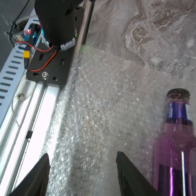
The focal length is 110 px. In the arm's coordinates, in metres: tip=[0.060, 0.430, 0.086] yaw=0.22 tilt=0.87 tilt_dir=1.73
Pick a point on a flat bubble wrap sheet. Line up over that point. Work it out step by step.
Flat bubble wrap sheet: pixel (95, 110)
Spot straight below the gripper: (81, 154)
Gap right in the image ≈ 0.021 m
Gap up in the image ≈ 0.063 m
Image right, in the arm's axes = (cos(yaw), sin(yaw)) = (cos(0.22), sin(0.22)) = (0.976, 0.218)
Image up, in the arm's axes = (-sin(yaw), cos(yaw)) = (-0.218, 0.976)
Move = gap right · image right + gap up · image up = 0.021 · (0.976, 0.218) + 0.063 · (-0.218, 0.976) = (0.007, 0.066) m
Target = tip + move = (0.060, 0.430) + (0.007, 0.066) = (0.067, 0.496) m
Distance to move = √(0.007² + 0.066²) = 0.066 m
Lined up already (within 0.02 m)? 0.066 ≥ 0.02, so no
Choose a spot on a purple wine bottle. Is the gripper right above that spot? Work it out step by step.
Purple wine bottle: pixel (178, 152)
Spot straight below the gripper: (81, 154)
Gap right in the image ≈ 0.120 m
Gap up in the image ≈ 0.005 m
Image right, in the arm's axes = (cos(yaw), sin(yaw)) = (cos(0.22), sin(0.22)) = (0.976, 0.218)
Image up, in the arm's axes = (-sin(yaw), cos(yaw)) = (-0.218, 0.976)
Move = gap right · image right + gap up · image up = 0.120 · (0.976, 0.218) + 0.005 · (-0.218, 0.976) = (0.116, 0.031) m
Target = tip + move = (0.060, 0.430) + (0.116, 0.031) = (0.176, 0.461) m
Distance to move = √(0.116² + 0.031²) = 0.120 m
Lined up (within 0.02 m)? 0.120 ≥ 0.02, so no
